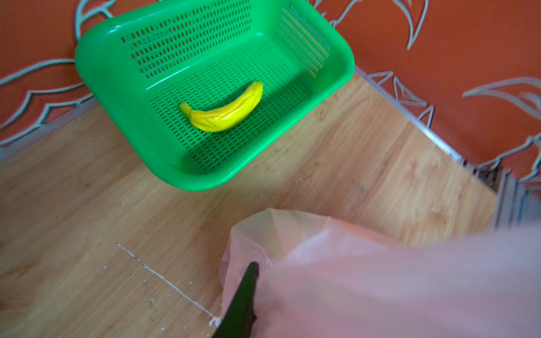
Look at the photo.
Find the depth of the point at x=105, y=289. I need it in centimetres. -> 24.4 cm.
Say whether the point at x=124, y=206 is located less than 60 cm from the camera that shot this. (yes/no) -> yes
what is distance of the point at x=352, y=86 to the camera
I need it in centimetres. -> Approximately 45.3 cm.
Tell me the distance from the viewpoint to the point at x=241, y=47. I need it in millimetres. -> I'd estimate 411 mm.
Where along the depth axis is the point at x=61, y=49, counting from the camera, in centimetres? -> About 25.5 cm.
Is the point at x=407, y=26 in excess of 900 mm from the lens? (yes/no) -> no
